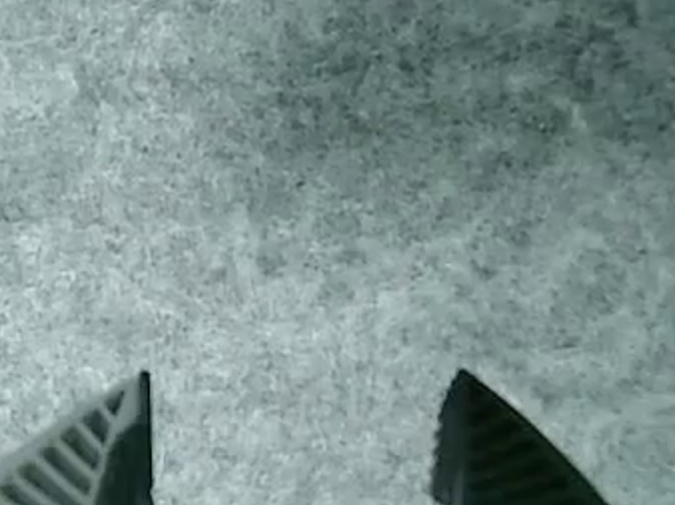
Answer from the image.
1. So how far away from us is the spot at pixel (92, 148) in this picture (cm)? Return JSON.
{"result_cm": 16.0}
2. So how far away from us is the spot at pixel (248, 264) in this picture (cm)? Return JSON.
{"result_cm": 17.1}
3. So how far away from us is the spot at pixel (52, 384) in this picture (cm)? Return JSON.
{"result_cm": 17.5}
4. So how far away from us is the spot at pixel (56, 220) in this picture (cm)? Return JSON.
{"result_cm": 16.4}
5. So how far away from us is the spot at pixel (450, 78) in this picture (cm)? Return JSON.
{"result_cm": 16.4}
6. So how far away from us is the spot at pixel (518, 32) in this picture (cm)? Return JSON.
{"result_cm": 16.2}
